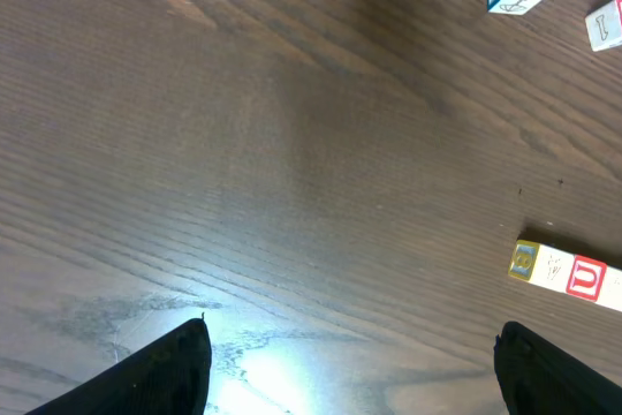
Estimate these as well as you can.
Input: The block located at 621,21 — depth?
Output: roughly 27.8 centimetres
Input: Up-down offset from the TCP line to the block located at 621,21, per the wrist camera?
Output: up 7.6 centimetres
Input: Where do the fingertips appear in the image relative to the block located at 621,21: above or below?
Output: below
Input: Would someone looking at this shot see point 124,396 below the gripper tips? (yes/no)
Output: yes
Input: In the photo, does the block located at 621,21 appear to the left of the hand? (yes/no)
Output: no
